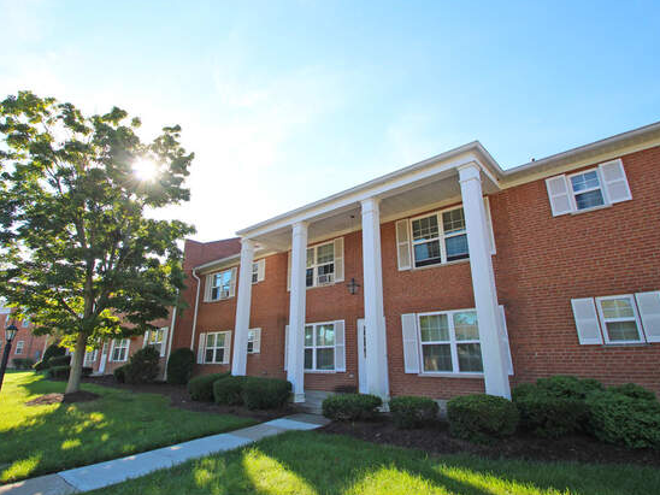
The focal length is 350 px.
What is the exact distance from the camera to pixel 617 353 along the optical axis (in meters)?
7.73

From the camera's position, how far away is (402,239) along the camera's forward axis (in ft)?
38.4

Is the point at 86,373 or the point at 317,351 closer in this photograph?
the point at 317,351

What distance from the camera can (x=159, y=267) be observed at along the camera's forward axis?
13.5 meters

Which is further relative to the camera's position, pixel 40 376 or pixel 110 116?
pixel 40 376

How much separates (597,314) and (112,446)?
33.9 ft

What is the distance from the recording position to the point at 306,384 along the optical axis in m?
12.8

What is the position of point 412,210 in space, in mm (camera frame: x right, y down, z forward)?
(2699, -1225, 11575)

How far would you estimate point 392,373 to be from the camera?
10.9 m

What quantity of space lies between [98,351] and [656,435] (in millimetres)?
31110

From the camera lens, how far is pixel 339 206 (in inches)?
434

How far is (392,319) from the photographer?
1132 centimetres

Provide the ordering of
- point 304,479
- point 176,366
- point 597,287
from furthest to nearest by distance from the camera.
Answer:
point 176,366 > point 597,287 > point 304,479

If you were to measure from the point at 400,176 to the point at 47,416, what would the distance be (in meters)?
11.3

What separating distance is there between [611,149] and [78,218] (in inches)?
635

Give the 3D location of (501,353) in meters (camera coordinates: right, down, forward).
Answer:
(3.51, 2.18, 7.30)

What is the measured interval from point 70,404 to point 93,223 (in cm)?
611

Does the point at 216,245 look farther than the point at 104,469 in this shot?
Yes

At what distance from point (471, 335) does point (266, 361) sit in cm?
860

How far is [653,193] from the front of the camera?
8011 millimetres

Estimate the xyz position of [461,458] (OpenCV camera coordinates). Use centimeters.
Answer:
(193, 311, 520)

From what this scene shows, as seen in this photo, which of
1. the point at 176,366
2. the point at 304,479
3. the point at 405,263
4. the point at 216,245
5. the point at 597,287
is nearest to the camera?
the point at 304,479

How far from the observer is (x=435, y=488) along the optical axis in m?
4.00
